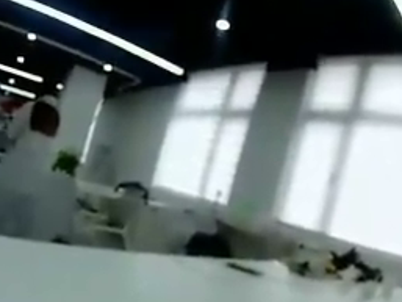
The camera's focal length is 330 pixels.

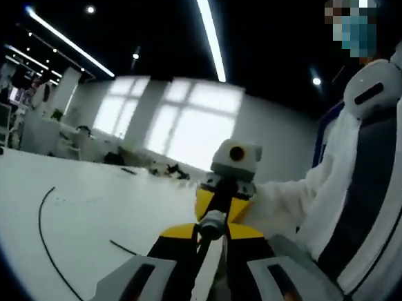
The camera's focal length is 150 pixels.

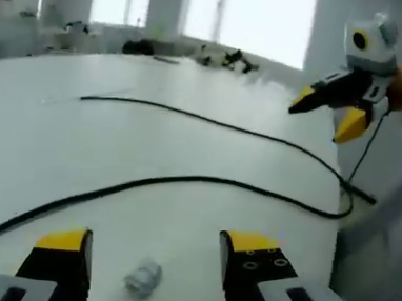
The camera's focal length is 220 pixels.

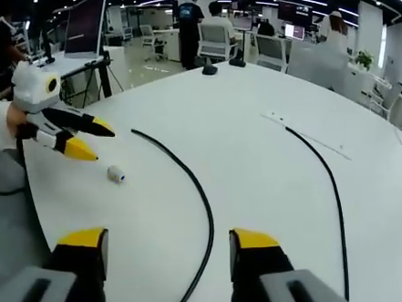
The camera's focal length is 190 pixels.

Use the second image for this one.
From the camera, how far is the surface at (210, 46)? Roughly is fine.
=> I'd say 1.6 metres.
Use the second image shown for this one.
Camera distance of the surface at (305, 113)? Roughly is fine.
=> Roughly 2.2 metres from the viewpoint.
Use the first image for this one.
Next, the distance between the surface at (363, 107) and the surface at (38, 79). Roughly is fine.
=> Best guess: 5.3 metres.
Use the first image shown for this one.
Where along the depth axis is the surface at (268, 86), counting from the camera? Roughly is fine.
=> Its depth is about 3.4 metres.
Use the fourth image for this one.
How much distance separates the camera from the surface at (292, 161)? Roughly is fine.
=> Maybe 0.4 metres.
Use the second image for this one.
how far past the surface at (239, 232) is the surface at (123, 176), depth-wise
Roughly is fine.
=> 1.0 metres farther.
